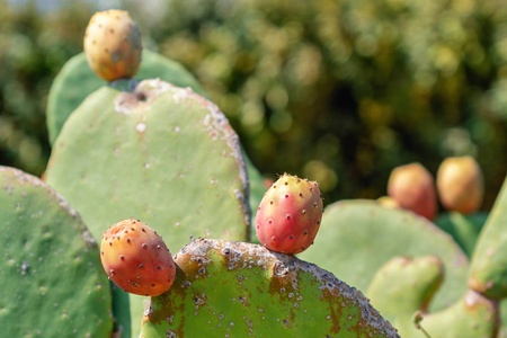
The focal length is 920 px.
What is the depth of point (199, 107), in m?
0.91
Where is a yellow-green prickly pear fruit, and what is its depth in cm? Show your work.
Location: (113, 45)
Edge pixels: (108, 10), (117, 79)
Size in the image = sqrt((117 - 108)**2 + (79 - 10)**2) = 70 px
True size ~ 7.3 cm
Depth = focal length * true size / size in the image = 920 * 7.3 / 70 = 95.9 cm
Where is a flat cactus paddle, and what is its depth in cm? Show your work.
Location: (382, 242)
Edge pixels: (319, 231), (468, 265)
Size in the image = sqrt((468 - 319)**2 + (265 - 231)**2) = 153 px
True size ~ 19.8 cm
Depth = focal length * true size / size in the image = 920 * 19.8 / 153 = 119.1 cm
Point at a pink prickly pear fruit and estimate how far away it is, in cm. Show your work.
Location: (290, 214)
Edge pixels: (276, 250), (302, 179)
Size in the image = sqrt((302 - 276)**2 + (250 - 179)**2) = 76 px
True size ~ 6.2 cm
Depth = focal length * true size / size in the image = 920 * 6.2 / 76 = 75.1 cm
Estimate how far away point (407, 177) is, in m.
1.31
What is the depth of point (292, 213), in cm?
74.6
